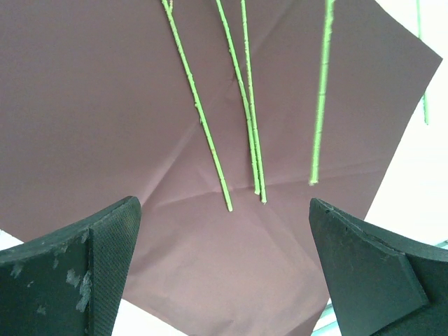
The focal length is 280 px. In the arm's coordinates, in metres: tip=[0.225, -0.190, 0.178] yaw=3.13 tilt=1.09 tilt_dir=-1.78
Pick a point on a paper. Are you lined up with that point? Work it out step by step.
Paper: pixel (106, 105)
Going straight down, the gripper lands at: (174, 211)
Offset right in the image ≈ -0.079 m
Offset up in the image ≈ 0.113 m
Image right, in the arm's axes = (cos(yaw), sin(yaw)) = (cos(3.13), sin(3.13)) = (-1.000, 0.012)
Image up, in the arm's axes = (-sin(yaw), cos(yaw)) = (-0.012, -1.000)
Move = offset right × image right + offset up × image up = -0.079 × (-1.000, 0.012) + 0.113 × (-0.012, -1.000) = (0.078, -0.114) m
Target = tip + move = (0.225, -0.190) + (0.078, -0.114) = (0.303, -0.304) m
Length of the move = √(0.078² + (-0.114)²) = 0.138 m
Lined up (within 0.02 m)? 0.138 ≥ 0.02, so no
